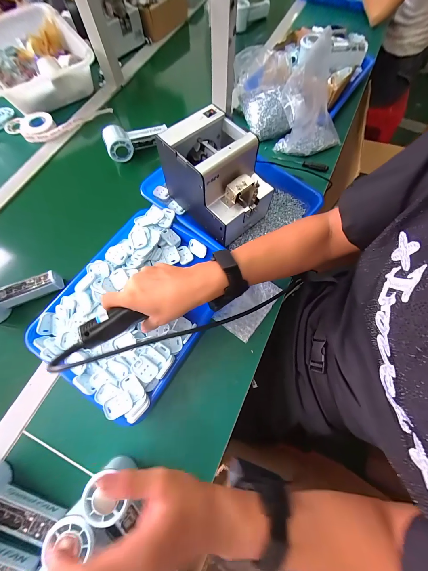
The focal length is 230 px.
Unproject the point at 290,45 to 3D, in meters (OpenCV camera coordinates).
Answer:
(0.218, -0.681, 0.649)

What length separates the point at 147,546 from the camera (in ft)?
0.62

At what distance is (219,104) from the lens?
0.88 metres

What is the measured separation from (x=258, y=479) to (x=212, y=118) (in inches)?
21.63

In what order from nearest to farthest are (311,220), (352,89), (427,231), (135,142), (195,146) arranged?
(427,231), (311,220), (195,146), (135,142), (352,89)

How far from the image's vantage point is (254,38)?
32.91 inches

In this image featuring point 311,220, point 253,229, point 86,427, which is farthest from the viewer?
point 253,229

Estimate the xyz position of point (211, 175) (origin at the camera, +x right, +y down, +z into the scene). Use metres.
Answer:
(-0.003, -0.174, 0.361)

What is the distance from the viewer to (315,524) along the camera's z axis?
0.25 m

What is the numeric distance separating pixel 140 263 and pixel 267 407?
401 mm

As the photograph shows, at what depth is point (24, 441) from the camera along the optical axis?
0.37 metres

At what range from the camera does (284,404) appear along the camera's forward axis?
48.9 centimetres

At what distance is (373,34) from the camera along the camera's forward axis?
769 millimetres

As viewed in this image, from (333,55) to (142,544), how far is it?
0.91 meters

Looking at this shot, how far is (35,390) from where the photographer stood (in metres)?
0.38

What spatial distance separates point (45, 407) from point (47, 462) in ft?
0.27

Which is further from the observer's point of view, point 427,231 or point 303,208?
point 303,208

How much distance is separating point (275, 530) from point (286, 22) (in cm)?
137.9

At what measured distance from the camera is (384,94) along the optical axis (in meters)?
1.01

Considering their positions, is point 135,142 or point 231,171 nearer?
point 231,171

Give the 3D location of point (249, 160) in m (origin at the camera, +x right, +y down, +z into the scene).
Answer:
(0.063, -0.220, 0.403)

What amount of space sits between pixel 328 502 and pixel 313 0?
4.826ft
